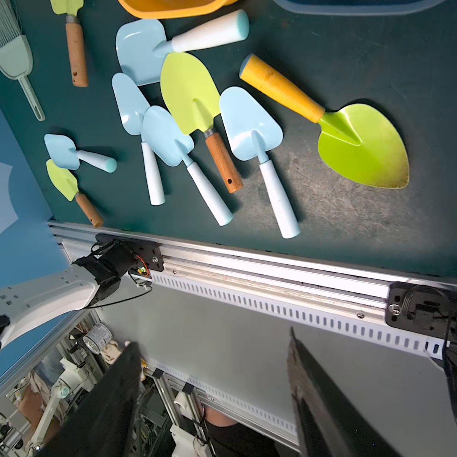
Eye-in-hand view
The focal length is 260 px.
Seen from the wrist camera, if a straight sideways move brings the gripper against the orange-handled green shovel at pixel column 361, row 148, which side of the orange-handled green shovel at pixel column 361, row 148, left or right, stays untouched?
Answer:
right
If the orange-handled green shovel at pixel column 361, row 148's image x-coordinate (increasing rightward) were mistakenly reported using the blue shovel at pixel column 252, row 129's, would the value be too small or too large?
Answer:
too small
